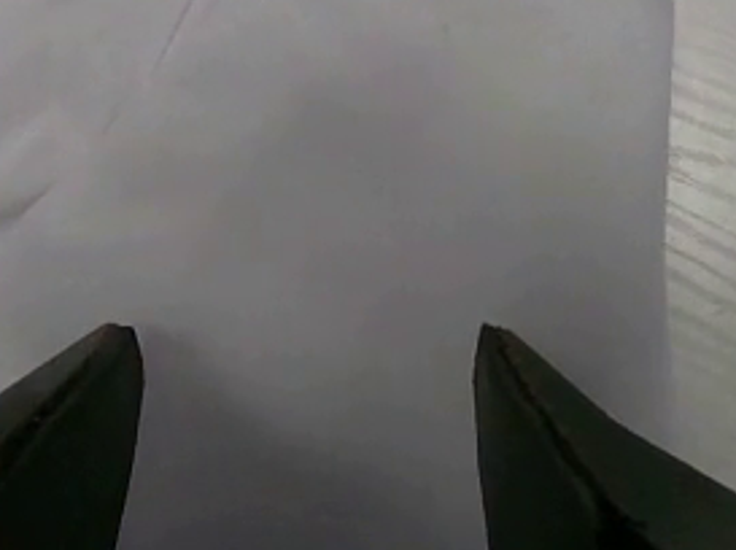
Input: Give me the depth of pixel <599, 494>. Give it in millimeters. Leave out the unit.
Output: 88
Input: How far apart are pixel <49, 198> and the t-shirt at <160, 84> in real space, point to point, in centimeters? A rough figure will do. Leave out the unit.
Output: 3
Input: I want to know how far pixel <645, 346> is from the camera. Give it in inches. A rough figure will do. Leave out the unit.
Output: 7
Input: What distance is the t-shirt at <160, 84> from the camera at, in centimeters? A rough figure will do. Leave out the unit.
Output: 18
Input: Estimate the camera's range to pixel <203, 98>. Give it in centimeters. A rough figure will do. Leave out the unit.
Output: 18
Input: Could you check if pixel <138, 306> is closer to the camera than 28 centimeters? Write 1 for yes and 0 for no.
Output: 1
